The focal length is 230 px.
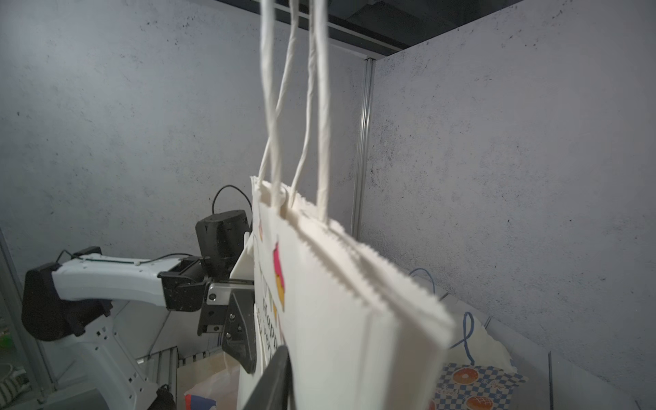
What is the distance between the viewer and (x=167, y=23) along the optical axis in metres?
0.53

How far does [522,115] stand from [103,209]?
0.99 m

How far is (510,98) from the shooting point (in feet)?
1.67

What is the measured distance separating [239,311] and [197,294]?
5.07 inches

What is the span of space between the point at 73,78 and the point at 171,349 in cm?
71.0

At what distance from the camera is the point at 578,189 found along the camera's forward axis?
44.1cm

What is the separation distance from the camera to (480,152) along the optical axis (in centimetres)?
57.7

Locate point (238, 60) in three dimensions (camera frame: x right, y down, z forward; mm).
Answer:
(-229, -396, 616)

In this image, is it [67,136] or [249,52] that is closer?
[67,136]

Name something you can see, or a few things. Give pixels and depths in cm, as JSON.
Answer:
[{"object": "blue checked bag", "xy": [476, 383], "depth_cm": 43.3}]

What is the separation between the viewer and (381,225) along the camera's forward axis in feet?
2.93

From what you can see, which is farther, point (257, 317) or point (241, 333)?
point (241, 333)

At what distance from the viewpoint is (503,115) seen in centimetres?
52.6

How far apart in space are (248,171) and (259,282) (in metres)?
0.60

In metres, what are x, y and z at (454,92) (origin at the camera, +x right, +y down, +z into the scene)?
(0.347, -0.311, 0.607)

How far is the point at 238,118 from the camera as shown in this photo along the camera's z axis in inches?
25.76

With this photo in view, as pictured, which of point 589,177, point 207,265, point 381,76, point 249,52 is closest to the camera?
point 207,265

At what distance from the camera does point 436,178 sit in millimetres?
681
